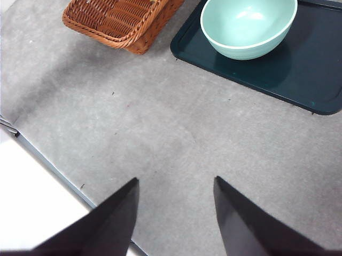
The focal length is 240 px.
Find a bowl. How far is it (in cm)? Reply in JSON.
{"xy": [248, 27], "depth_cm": 36.6}
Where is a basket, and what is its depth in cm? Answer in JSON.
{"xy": [120, 22], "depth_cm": 46.6}
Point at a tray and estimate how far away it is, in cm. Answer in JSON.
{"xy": [304, 74], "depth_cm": 31.2}
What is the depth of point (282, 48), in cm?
33.9
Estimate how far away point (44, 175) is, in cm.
38.7
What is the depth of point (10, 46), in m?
0.577
